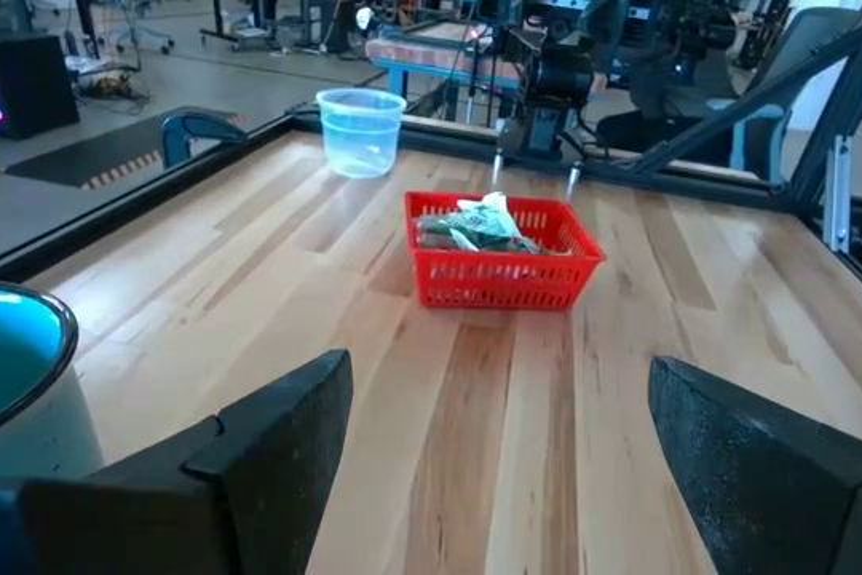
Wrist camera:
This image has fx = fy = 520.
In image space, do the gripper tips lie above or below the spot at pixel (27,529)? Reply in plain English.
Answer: In the image, the gripper tips are above the spot at pixel (27,529).
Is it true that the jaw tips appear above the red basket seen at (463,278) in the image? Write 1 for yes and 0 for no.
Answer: 0.
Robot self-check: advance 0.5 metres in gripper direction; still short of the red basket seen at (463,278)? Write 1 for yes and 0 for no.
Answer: 0
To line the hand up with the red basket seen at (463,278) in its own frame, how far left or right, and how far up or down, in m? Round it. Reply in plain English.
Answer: Aligning the claw with the red basket seen at (463,278) in the tool frame takes 0.01 metres left and 0.07 metres down.
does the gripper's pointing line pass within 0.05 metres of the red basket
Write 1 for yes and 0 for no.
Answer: 0
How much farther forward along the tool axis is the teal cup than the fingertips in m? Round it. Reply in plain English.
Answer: The gripper's remaining advance to be level with the teal cup is 0.05 metres.
